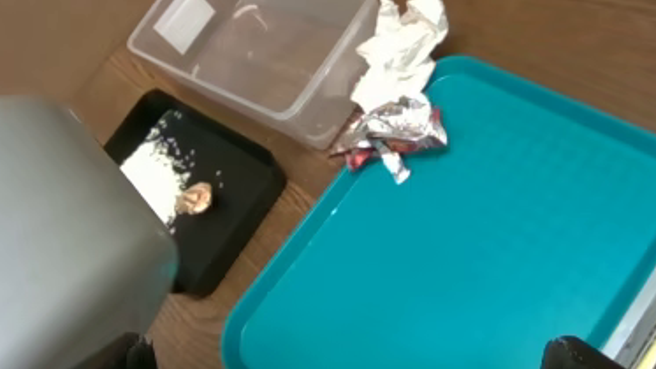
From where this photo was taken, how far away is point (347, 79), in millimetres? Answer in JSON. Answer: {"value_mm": 621}
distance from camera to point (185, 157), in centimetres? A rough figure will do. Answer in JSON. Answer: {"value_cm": 75}
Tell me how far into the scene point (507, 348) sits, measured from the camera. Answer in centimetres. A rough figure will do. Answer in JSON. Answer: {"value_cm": 48}
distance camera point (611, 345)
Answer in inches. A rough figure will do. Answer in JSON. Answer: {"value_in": 14}
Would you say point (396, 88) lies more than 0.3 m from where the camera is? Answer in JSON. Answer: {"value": true}
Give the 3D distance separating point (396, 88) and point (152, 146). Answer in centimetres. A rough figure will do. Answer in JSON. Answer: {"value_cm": 36}
